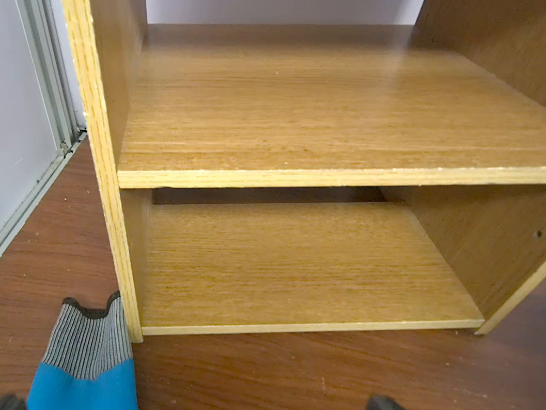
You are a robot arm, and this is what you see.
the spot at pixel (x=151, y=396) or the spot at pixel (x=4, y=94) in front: spot at pixel (x=151, y=396)
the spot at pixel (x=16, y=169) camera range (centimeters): 40.4
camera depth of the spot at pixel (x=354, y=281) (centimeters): 36.4
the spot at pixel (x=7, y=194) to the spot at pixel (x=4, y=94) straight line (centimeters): 12.1
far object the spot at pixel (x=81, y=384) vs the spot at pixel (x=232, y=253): spot at pixel (x=232, y=253)
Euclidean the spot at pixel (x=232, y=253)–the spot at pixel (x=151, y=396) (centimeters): 14.7
